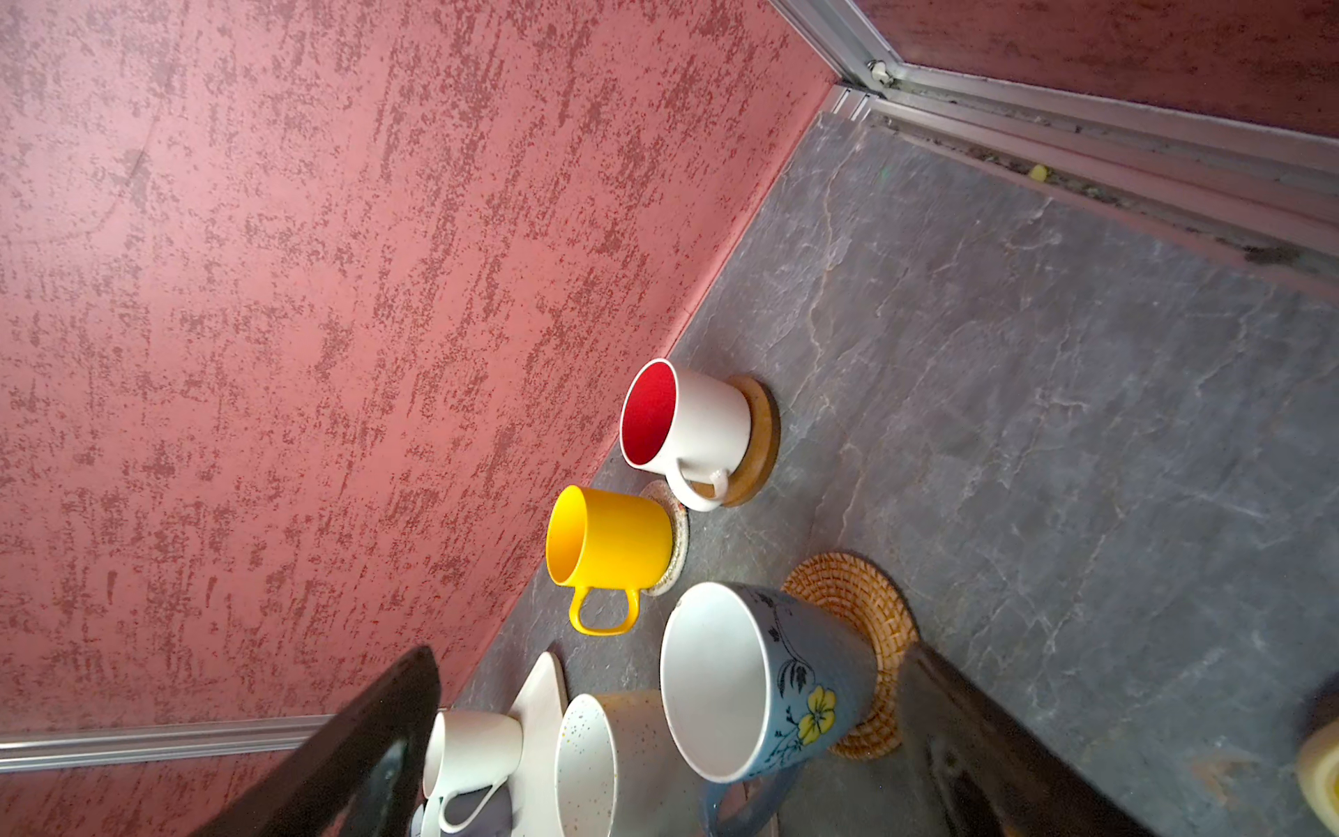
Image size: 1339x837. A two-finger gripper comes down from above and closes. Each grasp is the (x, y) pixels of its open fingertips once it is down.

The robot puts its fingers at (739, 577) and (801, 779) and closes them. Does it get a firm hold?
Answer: Yes

